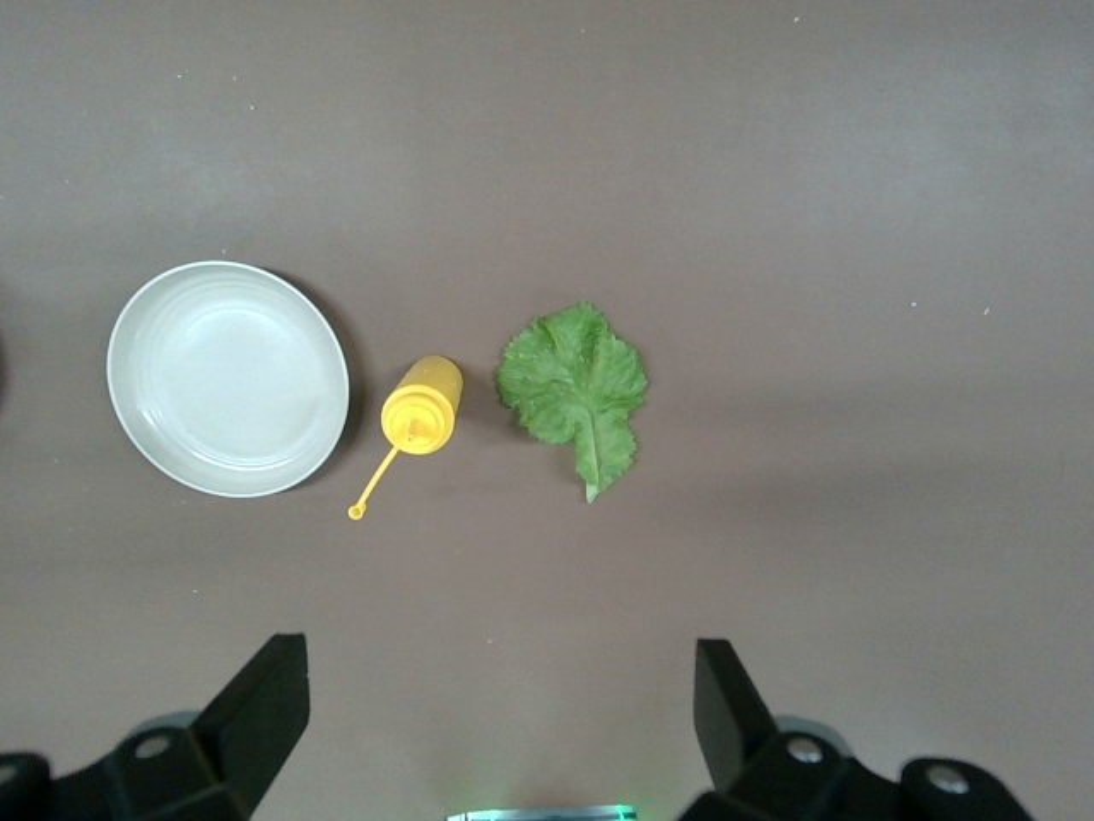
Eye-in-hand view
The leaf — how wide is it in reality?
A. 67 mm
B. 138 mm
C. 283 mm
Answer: B
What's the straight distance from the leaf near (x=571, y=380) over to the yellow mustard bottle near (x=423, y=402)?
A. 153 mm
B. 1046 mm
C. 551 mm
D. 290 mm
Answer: A
